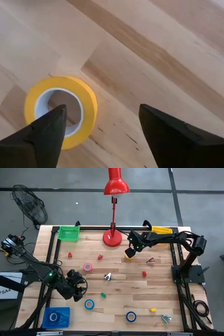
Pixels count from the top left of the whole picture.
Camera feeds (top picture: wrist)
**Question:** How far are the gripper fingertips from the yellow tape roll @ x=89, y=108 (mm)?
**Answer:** 18 mm

